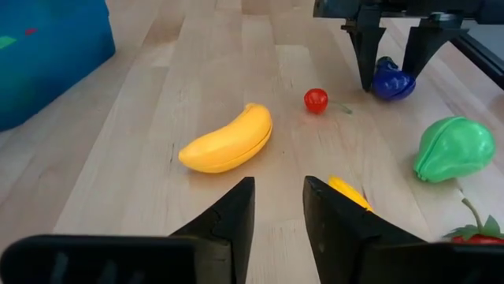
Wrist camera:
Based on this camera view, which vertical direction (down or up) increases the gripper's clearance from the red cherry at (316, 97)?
down
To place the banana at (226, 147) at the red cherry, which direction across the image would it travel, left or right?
right
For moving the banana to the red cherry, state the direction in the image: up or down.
up
